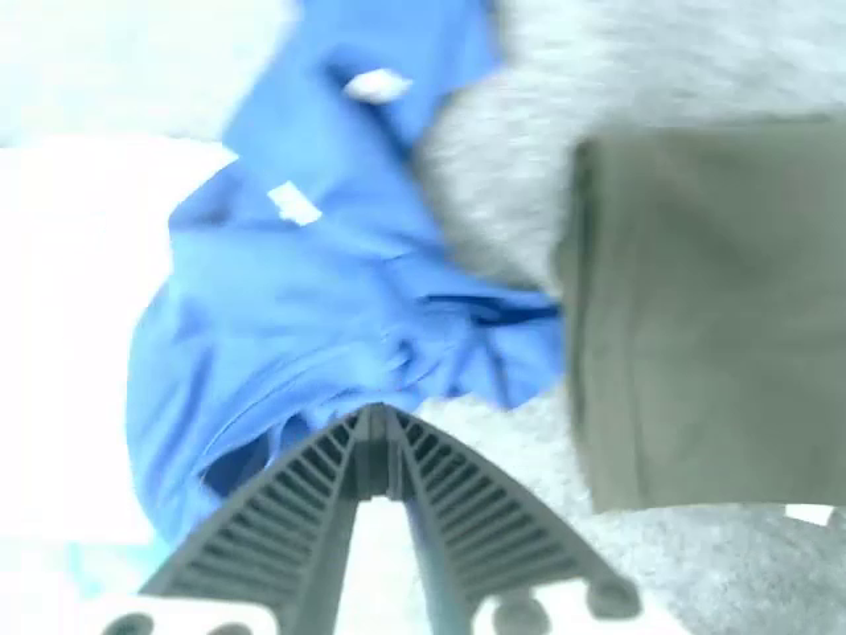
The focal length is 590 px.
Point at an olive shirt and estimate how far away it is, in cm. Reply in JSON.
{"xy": [714, 304], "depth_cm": 25.6}
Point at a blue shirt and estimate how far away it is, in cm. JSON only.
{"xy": [332, 265], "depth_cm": 24.4}
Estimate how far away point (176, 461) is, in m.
0.254
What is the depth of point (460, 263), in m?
0.272
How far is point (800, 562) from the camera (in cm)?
25.4
